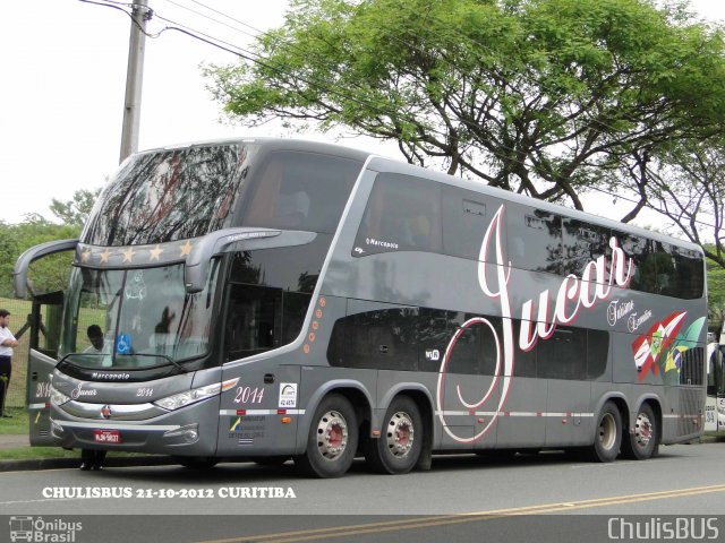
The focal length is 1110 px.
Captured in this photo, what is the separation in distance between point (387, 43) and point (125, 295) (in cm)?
1348

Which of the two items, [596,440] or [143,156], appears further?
[596,440]

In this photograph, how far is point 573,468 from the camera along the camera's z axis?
60.4ft

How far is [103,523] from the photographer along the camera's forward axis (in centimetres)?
945

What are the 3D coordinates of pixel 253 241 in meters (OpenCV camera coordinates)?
(-1.32, -0.36, 13.38)

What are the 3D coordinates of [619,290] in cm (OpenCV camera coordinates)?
(484, 35, 2088)

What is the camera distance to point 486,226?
56.6 ft

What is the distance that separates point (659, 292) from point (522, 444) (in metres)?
5.93

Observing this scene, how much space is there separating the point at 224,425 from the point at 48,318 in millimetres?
4986

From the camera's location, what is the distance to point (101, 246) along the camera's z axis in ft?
45.9

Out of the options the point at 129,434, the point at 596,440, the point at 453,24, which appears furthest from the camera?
the point at 453,24

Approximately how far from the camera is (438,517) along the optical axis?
10609 millimetres

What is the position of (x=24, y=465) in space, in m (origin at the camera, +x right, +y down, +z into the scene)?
(-4.25, 2.44, 13.90)

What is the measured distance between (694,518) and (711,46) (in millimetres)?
16843

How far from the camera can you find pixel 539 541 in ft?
31.1

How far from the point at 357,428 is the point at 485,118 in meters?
13.5

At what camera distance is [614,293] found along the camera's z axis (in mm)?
20719

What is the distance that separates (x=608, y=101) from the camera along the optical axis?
26828 mm

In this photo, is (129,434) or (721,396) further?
(721,396)

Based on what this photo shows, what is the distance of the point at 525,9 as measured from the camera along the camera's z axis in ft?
83.9

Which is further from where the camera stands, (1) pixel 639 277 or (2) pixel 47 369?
(1) pixel 639 277

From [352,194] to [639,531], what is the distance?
626cm

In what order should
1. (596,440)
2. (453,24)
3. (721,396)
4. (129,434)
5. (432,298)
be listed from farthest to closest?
(721,396), (453,24), (596,440), (432,298), (129,434)
